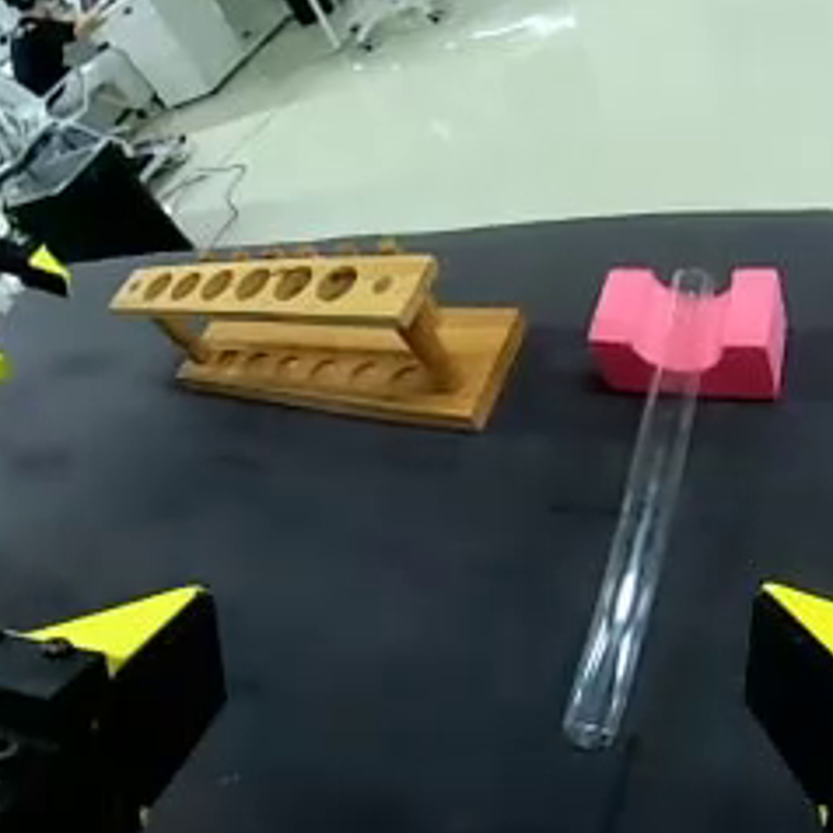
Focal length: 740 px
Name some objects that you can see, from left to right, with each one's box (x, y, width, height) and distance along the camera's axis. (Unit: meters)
wooden test tube rack: [108, 252, 417, 178], 0.416 m
glass test tube: [564, 270, 146, 479], 0.254 m
pink test tube holder: [588, 266, 200, 133], 0.289 m

